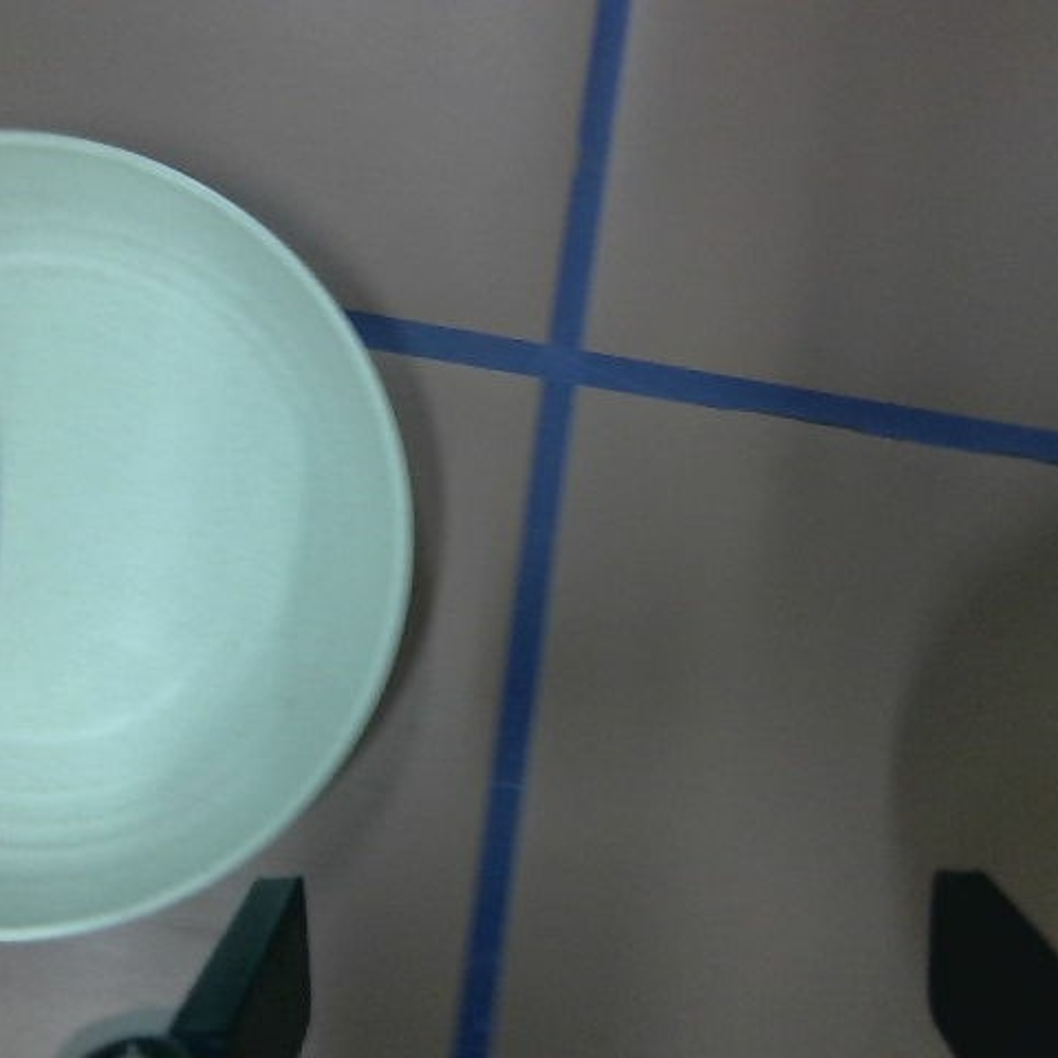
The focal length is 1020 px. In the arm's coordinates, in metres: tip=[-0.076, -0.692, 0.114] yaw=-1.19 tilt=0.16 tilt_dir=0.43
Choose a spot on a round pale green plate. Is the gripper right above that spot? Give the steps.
Round pale green plate: at (137, 408)
Going straight down, the gripper lands at: (584, 772)
Offset right in the image ≈ -0.118 m
Offset up in the image ≈ 0.099 m
Image right, in the arm's axes = (cos(yaw), sin(yaw)) = (cos(-1.19), sin(-1.19)) = (0.372, -0.928)
Image up, in the arm's axes = (-sin(yaw), cos(yaw)) = (0.928, 0.372)
Move = offset right * image right + offset up * image up = -0.118 * (0.372, -0.928) + 0.099 * (0.928, 0.372) = (0.048, 0.146) m
Goal = tip + move = (-0.076, -0.692) + (0.048, 0.146) = (-0.028, -0.546) m
Distance to move = sqrt(0.048^2 + 0.146^2) = 0.154 m
Lined up (within 0.02 m)? 0.154 >= 0.02, so no
